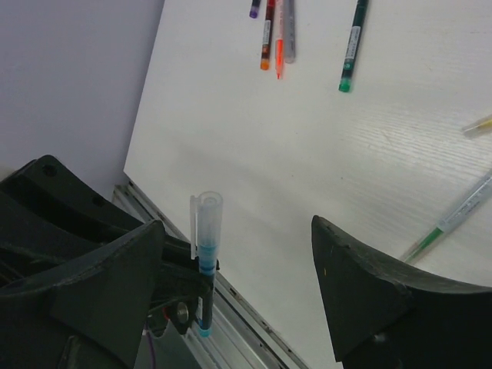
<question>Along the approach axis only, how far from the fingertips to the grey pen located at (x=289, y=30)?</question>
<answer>272mm</answer>
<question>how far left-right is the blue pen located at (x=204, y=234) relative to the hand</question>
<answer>left by 16mm</answer>
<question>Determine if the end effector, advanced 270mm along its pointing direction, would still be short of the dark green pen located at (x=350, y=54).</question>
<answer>no</answer>
